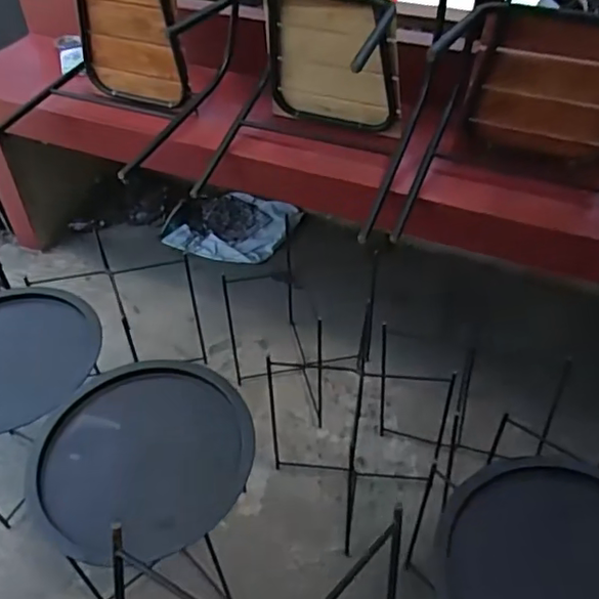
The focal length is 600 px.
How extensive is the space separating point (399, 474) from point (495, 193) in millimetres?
894

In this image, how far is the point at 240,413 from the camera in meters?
1.367

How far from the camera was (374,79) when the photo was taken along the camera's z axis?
1.627 meters

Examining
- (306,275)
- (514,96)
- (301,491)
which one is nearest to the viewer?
(514,96)

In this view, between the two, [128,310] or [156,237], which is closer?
[128,310]

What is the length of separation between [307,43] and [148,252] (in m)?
1.199

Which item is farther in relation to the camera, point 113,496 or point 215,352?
point 215,352

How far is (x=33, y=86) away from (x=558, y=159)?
2.050m

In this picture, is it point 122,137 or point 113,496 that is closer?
point 113,496

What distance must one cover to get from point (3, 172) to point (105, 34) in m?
0.765

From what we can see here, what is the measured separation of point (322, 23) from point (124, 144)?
39.46 inches

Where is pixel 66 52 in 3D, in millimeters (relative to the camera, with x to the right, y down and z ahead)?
(-856, -905, 2134)

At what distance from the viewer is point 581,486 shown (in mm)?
1207

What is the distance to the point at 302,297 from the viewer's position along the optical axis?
2081mm

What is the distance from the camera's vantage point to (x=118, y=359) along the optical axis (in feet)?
7.079

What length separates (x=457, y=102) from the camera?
1.650 m

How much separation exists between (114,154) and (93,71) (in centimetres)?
33.8

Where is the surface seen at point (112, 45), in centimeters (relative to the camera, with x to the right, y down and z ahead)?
(-63.0, -85.4, 195.6)

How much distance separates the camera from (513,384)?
190.0 centimetres

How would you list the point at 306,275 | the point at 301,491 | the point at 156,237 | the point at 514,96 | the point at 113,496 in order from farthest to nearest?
the point at 156,237, the point at 306,275, the point at 301,491, the point at 514,96, the point at 113,496

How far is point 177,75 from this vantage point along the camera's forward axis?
1.807 metres

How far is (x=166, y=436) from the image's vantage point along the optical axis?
53.23 inches

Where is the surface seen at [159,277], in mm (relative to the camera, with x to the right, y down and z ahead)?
(-494, -77, 2092)
